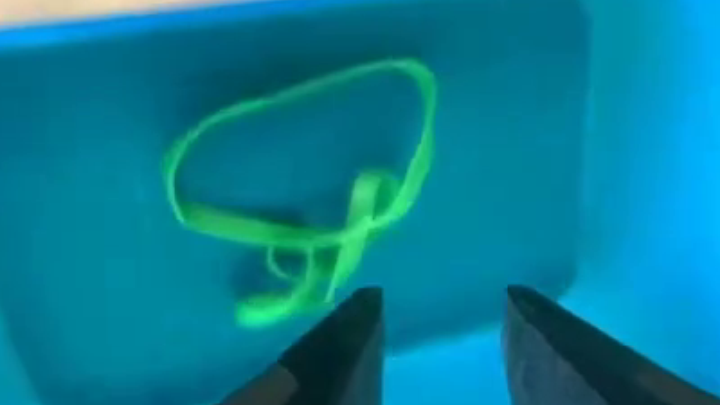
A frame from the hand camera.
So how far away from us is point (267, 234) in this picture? Approximately 15.8 centimetres.
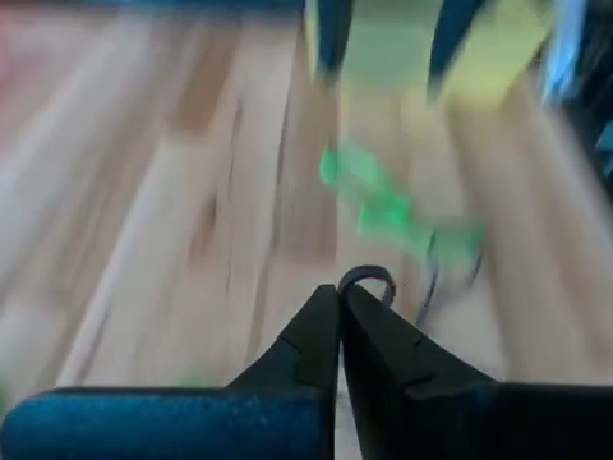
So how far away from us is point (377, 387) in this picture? Approximately 7.0 centimetres.
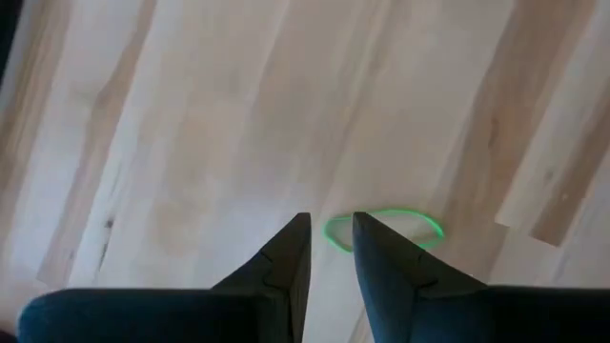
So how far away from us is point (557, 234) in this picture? Approximately 19.7 centimetres.
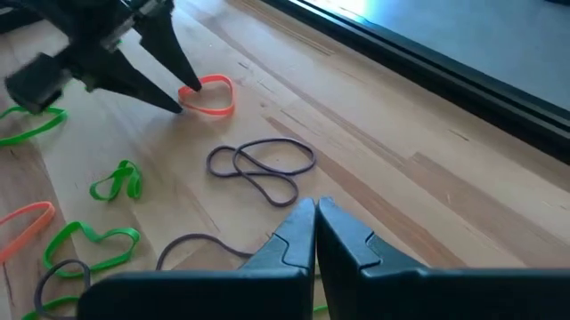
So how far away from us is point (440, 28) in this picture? Approximately 184.7 centimetres.
